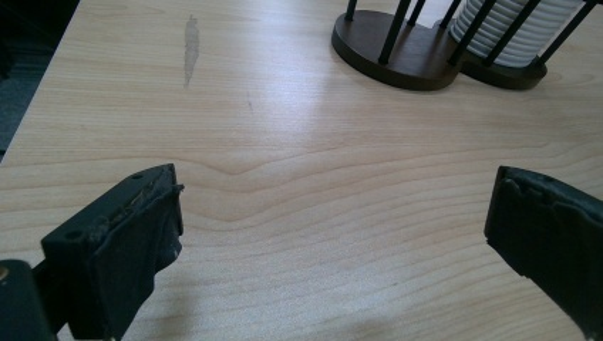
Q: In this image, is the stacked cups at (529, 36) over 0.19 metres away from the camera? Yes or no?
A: yes
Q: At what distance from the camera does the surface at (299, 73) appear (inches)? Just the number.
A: 8.3
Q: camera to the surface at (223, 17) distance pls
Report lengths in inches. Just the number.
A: 9.5
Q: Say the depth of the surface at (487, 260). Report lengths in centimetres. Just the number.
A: 14.0
